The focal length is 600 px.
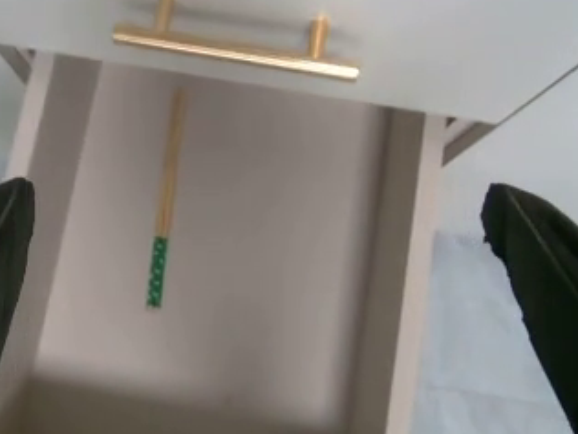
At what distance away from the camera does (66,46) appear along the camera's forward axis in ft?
1.33

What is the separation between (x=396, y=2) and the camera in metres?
0.32

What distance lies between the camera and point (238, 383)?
58.3cm

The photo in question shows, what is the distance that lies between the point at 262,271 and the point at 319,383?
4.74 inches

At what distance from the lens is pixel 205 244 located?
23.26 inches

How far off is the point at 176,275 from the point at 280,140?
172 millimetres

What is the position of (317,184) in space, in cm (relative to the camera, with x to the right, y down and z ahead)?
(2.6, -3.3, 60.6)

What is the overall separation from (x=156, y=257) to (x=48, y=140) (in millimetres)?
160

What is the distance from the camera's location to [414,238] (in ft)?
1.57

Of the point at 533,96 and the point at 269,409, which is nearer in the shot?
the point at 533,96

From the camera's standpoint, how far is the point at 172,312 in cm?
58.3

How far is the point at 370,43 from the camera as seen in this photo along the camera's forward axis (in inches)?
14.22

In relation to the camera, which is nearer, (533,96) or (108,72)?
(533,96)

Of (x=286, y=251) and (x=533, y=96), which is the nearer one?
(x=533, y=96)

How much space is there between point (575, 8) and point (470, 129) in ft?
0.69

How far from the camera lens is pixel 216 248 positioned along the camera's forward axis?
1.939 feet

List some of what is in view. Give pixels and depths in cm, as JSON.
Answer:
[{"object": "drawer", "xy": [48, 251], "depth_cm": 54.7}]

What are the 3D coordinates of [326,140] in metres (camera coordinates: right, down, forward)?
(0.036, -0.078, 0.612)
